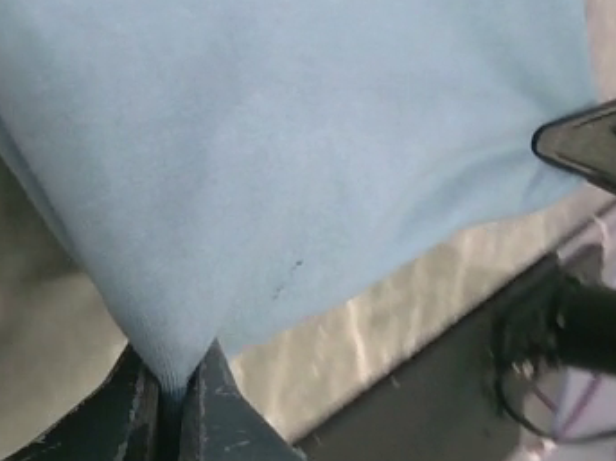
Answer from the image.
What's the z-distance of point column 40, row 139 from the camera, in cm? Approx. 14.9cm.
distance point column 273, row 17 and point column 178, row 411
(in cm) Approx. 16.4cm.
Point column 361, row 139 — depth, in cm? Approx. 26.9cm.
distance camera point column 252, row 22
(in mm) Approx. 223mm.
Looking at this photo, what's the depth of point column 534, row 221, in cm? Approx. 49.4cm.
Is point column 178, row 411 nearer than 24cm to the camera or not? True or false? True.
